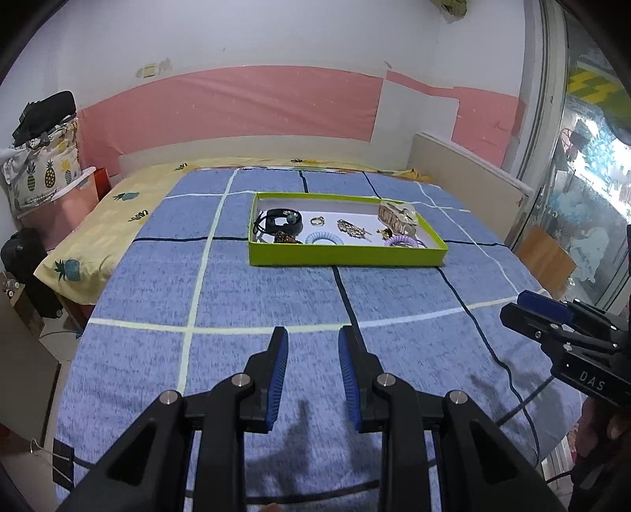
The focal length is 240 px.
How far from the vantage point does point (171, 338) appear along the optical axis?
19.4 centimetres

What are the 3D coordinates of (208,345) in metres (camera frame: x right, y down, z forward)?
(-0.093, 0.068, 0.197)

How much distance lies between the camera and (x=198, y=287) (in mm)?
249

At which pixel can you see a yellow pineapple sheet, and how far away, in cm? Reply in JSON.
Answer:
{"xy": [118, 204], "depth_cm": 88.6}

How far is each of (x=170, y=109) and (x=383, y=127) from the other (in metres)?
1.357

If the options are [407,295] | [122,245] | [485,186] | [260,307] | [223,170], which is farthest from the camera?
[485,186]

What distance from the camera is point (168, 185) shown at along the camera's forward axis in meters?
1.072

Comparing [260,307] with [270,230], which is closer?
[260,307]

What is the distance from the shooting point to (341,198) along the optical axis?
0.403 m

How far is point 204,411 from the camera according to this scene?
65 millimetres

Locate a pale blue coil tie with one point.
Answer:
[325, 236]

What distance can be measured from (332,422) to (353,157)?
62.24 inches

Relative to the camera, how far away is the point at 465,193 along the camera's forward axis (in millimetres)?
1000

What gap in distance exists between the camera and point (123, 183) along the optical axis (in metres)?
1.075

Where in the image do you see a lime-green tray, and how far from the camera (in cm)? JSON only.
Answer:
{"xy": [347, 260], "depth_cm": 29.6}

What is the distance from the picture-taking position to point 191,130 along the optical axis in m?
1.182

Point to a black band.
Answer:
(284,220)

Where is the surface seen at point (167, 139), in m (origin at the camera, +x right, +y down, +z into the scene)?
(-0.921, -0.836, 1.178)

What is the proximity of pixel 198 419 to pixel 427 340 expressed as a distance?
0.753 ft

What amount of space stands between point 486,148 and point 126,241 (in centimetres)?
160.8

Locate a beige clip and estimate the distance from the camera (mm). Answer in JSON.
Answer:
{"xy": [396, 218], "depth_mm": 362}

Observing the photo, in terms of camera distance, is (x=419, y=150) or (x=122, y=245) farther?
(x=419, y=150)

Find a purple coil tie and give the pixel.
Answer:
(400, 240)
